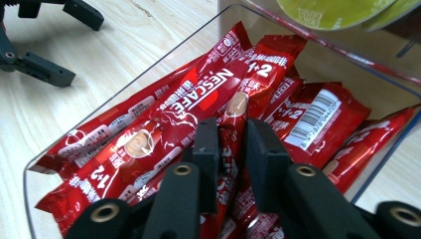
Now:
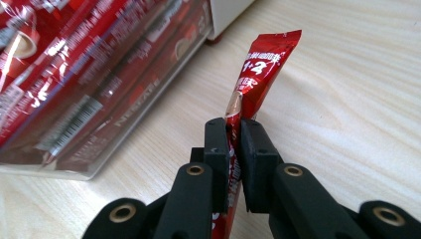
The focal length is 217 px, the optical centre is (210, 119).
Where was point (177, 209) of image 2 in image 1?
on the gripper
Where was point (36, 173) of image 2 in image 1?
out of view
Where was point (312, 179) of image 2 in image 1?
on the gripper
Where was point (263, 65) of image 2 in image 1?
moved
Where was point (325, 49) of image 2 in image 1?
out of view
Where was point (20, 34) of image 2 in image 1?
hidden
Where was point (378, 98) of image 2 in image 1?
out of view
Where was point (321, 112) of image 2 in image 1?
out of view
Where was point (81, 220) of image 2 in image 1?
out of view
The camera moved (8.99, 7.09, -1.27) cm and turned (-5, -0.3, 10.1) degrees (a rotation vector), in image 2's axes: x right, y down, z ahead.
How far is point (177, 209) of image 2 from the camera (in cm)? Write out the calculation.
In image 1: it moves with the camera, so can't triangulate
Depth by eye ≈ 5.3 cm
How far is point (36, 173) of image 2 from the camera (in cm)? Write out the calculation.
In image 1: out of view, so can't triangulate
Depth by eye ≈ 10.5 cm
